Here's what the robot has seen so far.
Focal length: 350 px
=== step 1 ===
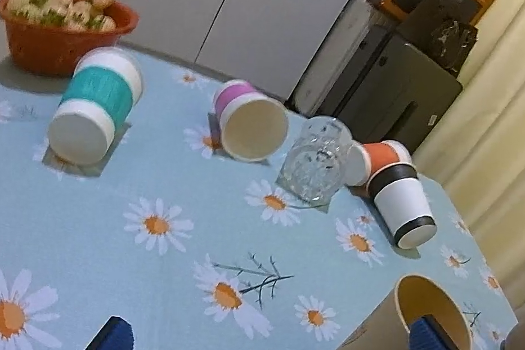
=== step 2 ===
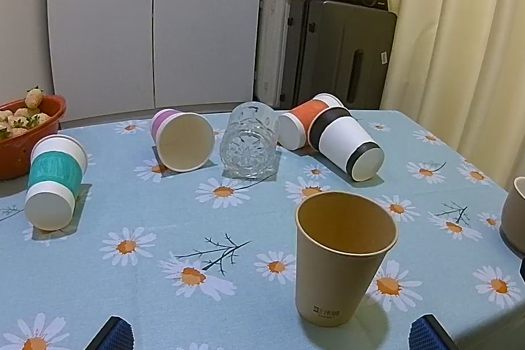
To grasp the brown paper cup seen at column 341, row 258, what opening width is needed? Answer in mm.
Somewhere near 58 millimeters.

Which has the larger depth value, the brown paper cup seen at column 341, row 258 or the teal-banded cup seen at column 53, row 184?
The teal-banded cup is deeper.

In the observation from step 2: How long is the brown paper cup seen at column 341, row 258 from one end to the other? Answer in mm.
100 millimeters end to end.

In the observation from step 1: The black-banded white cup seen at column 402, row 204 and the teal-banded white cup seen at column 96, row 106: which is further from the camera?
I'd go with the black-banded white cup.

